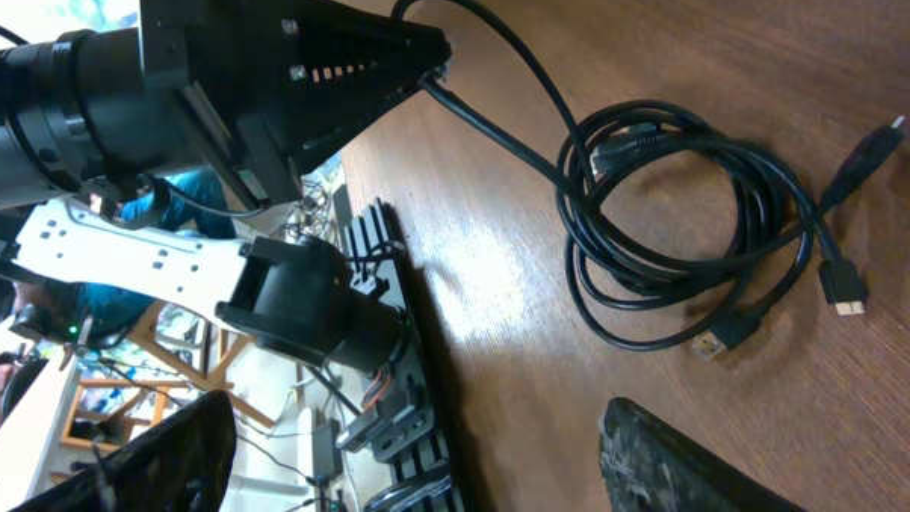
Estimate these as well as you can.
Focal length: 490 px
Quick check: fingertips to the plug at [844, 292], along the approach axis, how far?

roughly 14.0 cm

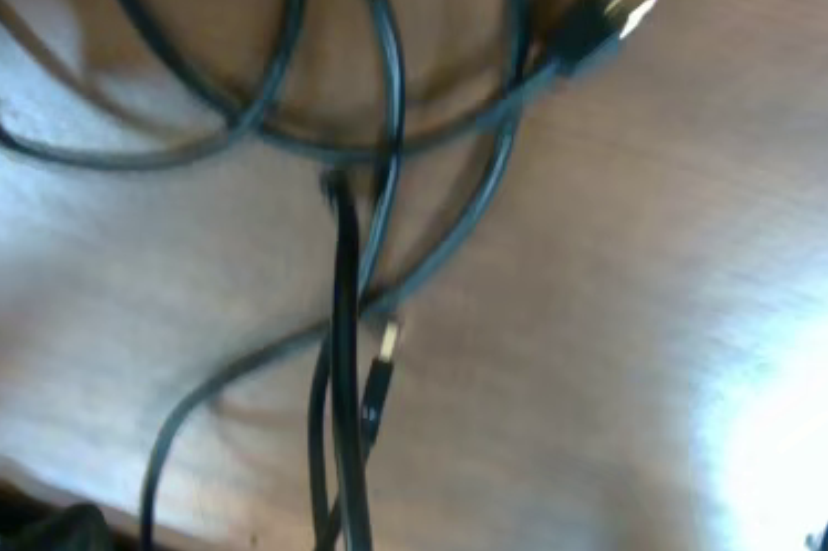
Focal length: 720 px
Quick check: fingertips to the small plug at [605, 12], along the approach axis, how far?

roughly 13.1 cm

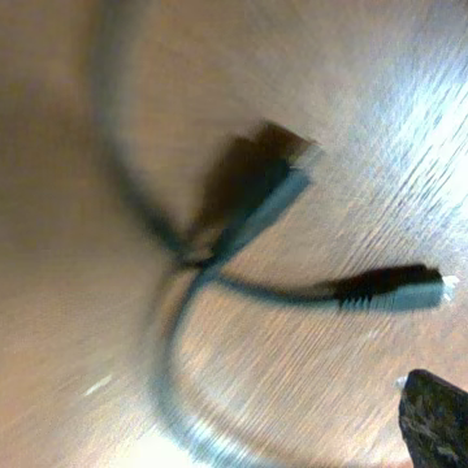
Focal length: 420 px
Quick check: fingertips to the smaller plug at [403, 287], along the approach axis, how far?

roughly 7.7 cm

